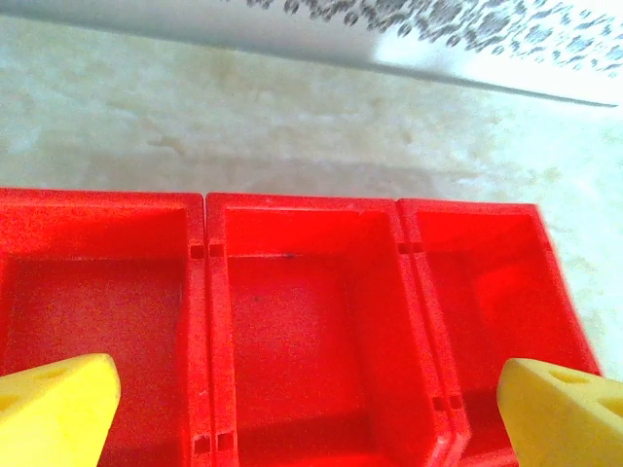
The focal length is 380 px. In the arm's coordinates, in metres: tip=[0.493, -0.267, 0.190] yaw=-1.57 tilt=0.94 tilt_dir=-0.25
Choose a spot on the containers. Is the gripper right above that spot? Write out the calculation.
Containers: pixel (302, 204)
Spot straight below the gripper: (239, 394)
Offset right in the picture ≈ 0.028 m
Offset up in the picture ≈ 0.104 m
Picture right, in the arm's axes = (cos(yaw), sin(yaw)) = (cos(-1.57), sin(-1.57)) = (0.001, -1.000)
Picture up, in the arm's axes = (-sin(yaw), cos(yaw)) = (1.000, 0.001)
Move = offset right * picture right + offset up * picture up = 0.028 * (0.001, -1.000) + 0.104 * (1.000, 0.001) = (0.104, -0.028) m
New position = tip + move = (0.493, -0.267) + (0.104, -0.028) = (0.597, -0.295) m
Distance to move = sqrt(0.104^2 + (-0.028)^2) = 0.108 m
Lined up (within 0.02 m)? 0.108 >= 0.02, so no
